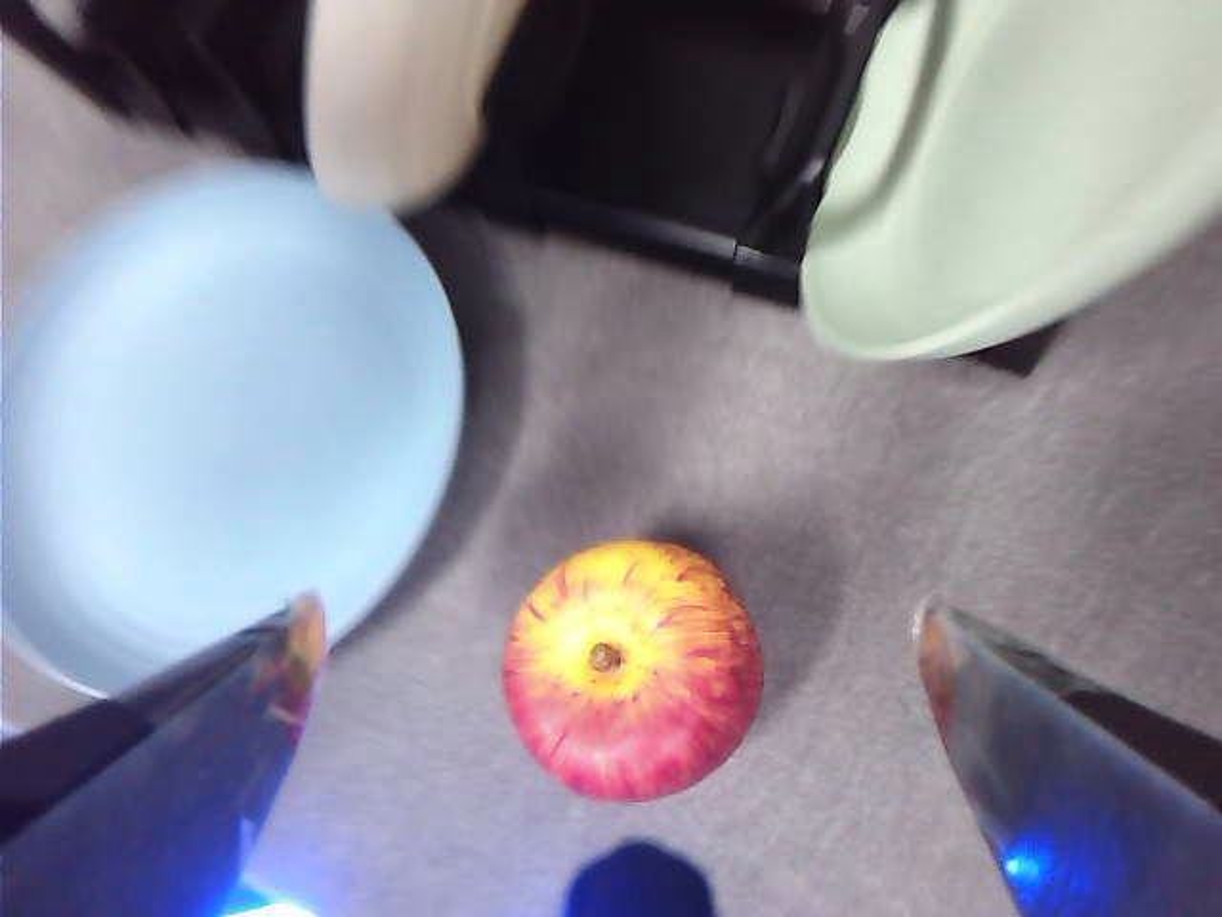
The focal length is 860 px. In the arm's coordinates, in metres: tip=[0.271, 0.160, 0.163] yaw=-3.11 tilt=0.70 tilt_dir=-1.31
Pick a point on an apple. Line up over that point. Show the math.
Apple: at (634, 665)
Where the gripper would land: (686, 664)
Gap right in the image ≈ -0.014 m
Gap up in the image ≈ -0.001 m
Image right, in the arm's axes = (cos(yaw), sin(yaw)) = (cos(-3.11), sin(-3.11)) = (-1.000, -0.032)
Image up, in the arm's axes = (-sin(yaw), cos(yaw)) = (0.032, -1.000)
Move = gap right × image right + gap up × image up = -0.014 × (-1.000, -0.032) + (-0.001) × (0.032, -1.000) = (0.014, 0.001) m
Goal = tip + move = (0.271, 0.160) + (0.014, 0.001) = (0.285, 0.161) m
Distance to move = √(0.014² + 0.001²) = 0.014 m
Already lined up (within 0.02 m)? 0.014 < 0.02, so yes
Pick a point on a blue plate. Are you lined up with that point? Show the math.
Blue plate: at (212, 411)
Where the gripper would land: (686, 664)
Gap right in the image ≈ -0.189 m
Gap up in the image ≈ 0.100 m
Image right, in the arm's axes = (cos(yaw), sin(yaw)) = (cos(-3.11), sin(-3.11)) = (-1.000, -0.032)
Image up, in the arm's axes = (-sin(yaw), cos(yaw)) = (0.032, -1.000)
Move = gap right × image right + gap up × image up = -0.189 × (-1.000, -0.032) + 0.100 × (0.032, -1.000) = (0.192, -0.094) m
Goal = tip + move = (0.271, 0.160) + (0.192, -0.094) = (0.463, 0.066) m
Distance to move = √(0.192² + (-0.094)²) = 0.214 m
Lined up (within 0.02 m)? 0.214 ≥ 0.02, so no
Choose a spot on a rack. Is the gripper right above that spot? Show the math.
Rack: at (657, 142)
Where the gripper would land: (686, 664)
Gap right in the image ≈ -0.014 m
Gap up in the image ≈ 0.193 m
Image right, in the arm's axes = (cos(yaw), sin(yaw)) = (cos(-3.11), sin(-3.11)) = (-1.000, -0.032)
Image up, in the arm's axes = (-sin(yaw), cos(yaw)) = (0.032, -1.000)
Move = gap right × image right + gap up × image up = -0.014 × (-1.000, -0.032) + 0.193 × (0.032, -1.000) = (0.020, -0.193) m
Goal = tip + move = (0.271, 0.160) + (0.020, -0.193) = (0.291, -0.033) m
Distance to move = √(0.020² + (-0.193)²) = 0.194 m
Lined up (within 0.02 m)? 0.194 ≥ 0.02, so no
